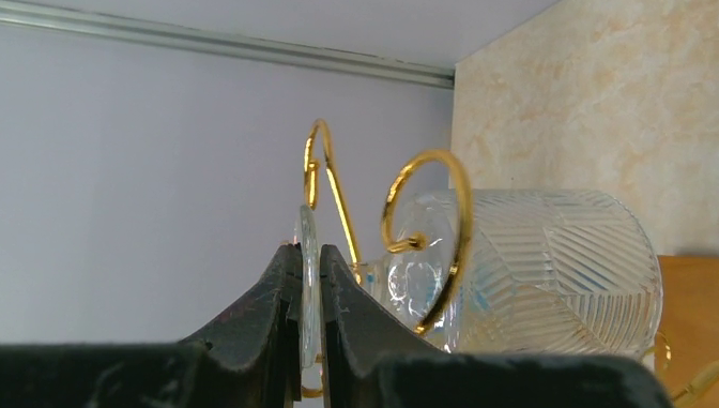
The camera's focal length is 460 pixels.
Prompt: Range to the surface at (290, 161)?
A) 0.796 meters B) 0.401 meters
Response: A

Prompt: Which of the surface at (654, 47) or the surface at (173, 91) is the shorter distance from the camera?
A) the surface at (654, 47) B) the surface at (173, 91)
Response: A

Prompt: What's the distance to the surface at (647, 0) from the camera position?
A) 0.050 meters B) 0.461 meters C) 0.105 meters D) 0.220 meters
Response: B

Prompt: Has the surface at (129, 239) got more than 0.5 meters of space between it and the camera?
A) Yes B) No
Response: A

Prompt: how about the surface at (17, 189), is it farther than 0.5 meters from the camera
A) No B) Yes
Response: B

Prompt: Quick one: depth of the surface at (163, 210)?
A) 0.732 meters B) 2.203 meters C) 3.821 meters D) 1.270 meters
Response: A

